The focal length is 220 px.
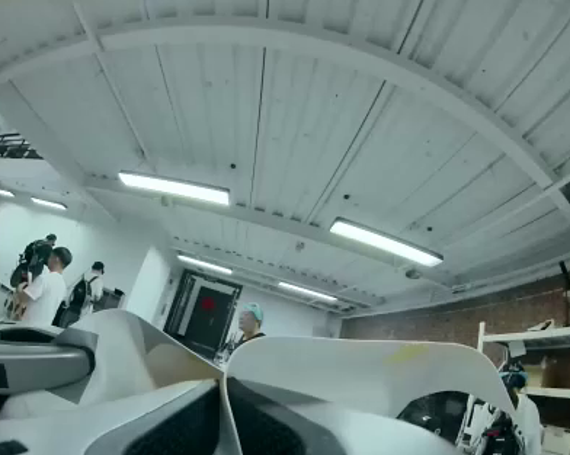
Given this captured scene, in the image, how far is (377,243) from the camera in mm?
2123

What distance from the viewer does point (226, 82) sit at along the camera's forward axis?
1.41 meters

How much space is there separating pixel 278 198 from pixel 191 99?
1356 millimetres

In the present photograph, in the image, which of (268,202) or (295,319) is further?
(295,319)

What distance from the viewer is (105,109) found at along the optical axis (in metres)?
1.56

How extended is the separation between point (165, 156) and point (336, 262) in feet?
9.75

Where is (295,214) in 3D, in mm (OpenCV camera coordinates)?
(133, -159, 2754)

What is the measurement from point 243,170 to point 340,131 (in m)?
1.01

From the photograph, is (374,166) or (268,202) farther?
(268,202)

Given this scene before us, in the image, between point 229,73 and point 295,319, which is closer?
point 229,73

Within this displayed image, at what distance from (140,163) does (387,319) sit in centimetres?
501.5

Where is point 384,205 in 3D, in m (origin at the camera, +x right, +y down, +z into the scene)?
(0.993, -0.233, 2.253)

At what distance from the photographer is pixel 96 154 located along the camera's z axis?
2.13 metres

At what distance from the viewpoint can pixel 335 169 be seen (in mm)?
2004

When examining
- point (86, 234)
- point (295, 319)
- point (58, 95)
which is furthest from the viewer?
point (295, 319)

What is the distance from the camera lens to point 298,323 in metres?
5.46

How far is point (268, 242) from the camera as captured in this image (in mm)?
3608

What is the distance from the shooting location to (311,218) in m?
2.77

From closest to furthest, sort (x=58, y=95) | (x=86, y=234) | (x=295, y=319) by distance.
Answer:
(x=58, y=95)
(x=86, y=234)
(x=295, y=319)

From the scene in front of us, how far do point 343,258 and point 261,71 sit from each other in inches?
110.92

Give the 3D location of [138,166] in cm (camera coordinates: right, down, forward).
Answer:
(-172.0, -83.0, 231.3)

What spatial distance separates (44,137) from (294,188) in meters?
3.06

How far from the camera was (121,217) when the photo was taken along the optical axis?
350.7 cm
